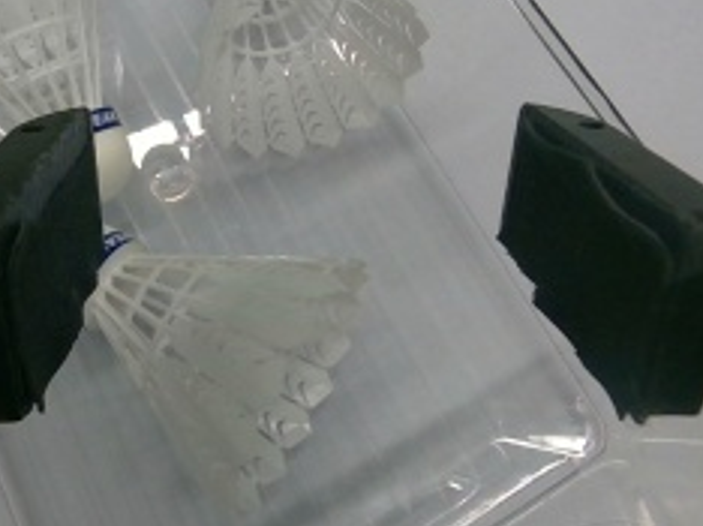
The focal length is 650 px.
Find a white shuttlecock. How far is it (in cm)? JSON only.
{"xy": [223, 329], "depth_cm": 13.1}
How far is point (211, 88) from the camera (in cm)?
19.4
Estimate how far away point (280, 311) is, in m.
0.131
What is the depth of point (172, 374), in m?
0.134
